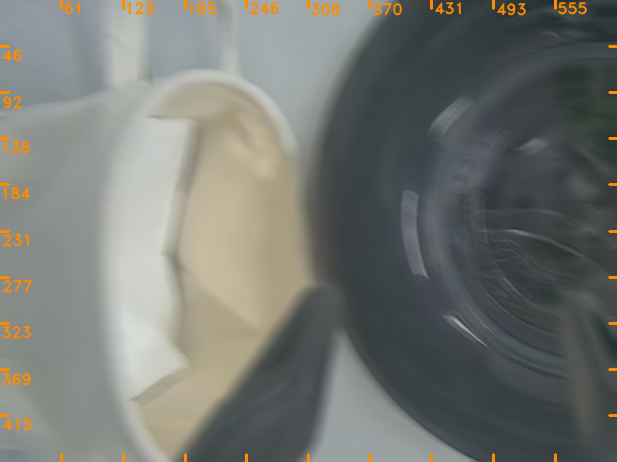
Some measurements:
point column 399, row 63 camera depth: 45.8 cm
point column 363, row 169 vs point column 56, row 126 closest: Point column 56, row 126
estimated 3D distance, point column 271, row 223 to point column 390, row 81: 15.4 cm
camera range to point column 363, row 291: 48.8 cm
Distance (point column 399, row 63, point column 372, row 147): 7.3 cm
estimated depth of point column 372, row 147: 47.8 cm
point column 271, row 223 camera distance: 48.9 cm
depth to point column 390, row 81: 46.4 cm
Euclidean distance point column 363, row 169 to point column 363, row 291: 10.5 cm
